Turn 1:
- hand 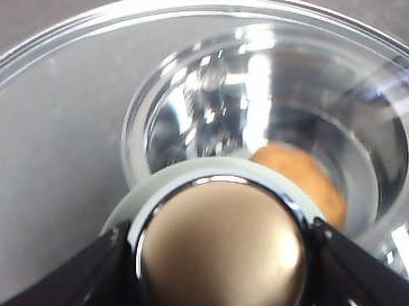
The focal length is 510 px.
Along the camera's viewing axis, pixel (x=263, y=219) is 111 mm out.
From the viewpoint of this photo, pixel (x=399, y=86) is 186 mm away.
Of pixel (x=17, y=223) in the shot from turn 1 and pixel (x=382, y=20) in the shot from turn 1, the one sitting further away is pixel (x=382, y=20) in the shot from turn 1.
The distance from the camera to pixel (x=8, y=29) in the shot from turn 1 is 676 mm.
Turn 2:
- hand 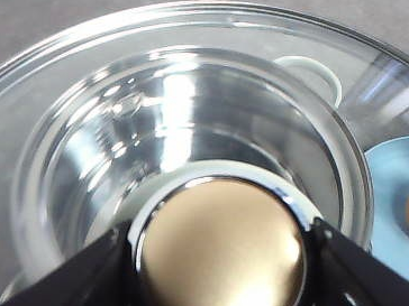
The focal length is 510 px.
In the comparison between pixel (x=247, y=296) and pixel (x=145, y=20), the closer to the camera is pixel (x=247, y=296).
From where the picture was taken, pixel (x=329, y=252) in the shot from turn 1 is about 108 mm away.
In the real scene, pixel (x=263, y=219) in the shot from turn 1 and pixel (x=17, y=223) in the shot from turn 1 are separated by 451 mm, point to point.
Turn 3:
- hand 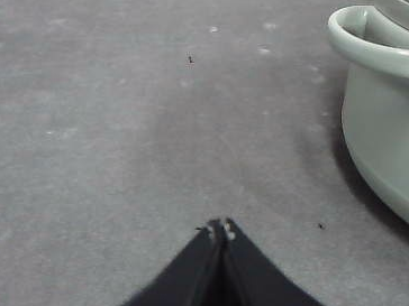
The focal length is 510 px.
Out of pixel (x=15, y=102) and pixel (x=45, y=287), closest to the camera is pixel (x=45, y=287).
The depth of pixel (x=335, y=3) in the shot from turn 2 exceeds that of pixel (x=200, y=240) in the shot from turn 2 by 533 mm.
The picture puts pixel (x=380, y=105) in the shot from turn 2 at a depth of 189 mm.
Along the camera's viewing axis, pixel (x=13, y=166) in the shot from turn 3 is 369 mm out.
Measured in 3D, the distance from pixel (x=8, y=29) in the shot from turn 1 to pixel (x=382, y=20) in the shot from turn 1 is 484 mm.
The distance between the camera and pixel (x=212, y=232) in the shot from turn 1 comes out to 110 mm.
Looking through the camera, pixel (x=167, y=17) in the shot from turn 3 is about 612 mm away.
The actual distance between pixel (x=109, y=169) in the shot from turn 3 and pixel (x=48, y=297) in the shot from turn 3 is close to 111 mm.
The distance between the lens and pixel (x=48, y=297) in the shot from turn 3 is 271 mm.
